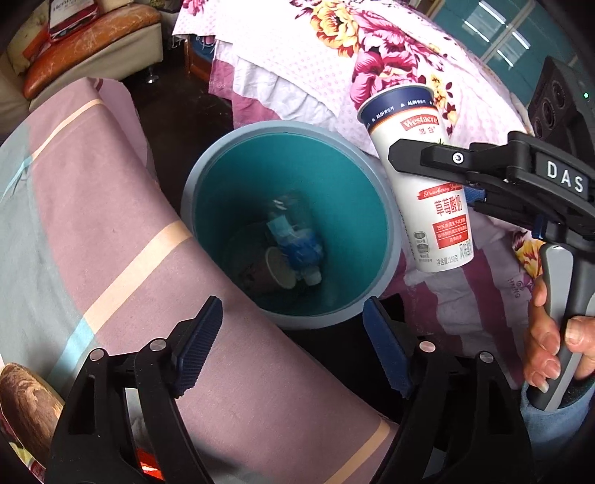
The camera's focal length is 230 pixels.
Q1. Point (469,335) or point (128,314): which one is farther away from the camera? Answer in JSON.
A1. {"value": "point (469,335)"}

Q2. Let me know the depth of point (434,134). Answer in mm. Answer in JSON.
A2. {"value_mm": 98}

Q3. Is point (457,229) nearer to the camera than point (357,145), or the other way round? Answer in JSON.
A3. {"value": "point (457,229)"}

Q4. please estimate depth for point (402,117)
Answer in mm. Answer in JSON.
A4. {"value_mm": 101}

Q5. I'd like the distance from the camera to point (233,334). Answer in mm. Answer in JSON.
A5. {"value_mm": 123}

